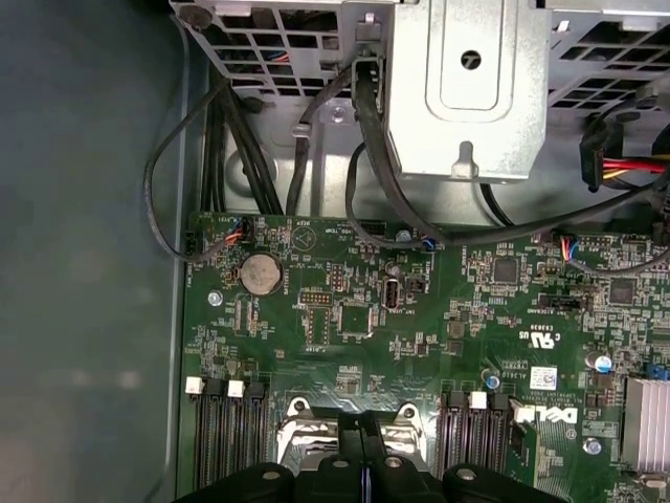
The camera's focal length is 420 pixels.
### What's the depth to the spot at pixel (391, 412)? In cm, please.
21.0 centimetres.

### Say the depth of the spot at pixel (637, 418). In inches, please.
7.8 inches.

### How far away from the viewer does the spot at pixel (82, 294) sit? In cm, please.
13.6 centimetres.

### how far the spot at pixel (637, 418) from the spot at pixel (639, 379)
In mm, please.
18 millimetres.

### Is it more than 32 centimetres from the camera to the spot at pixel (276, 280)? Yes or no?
No.

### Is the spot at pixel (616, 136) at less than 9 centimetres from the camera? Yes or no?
No.

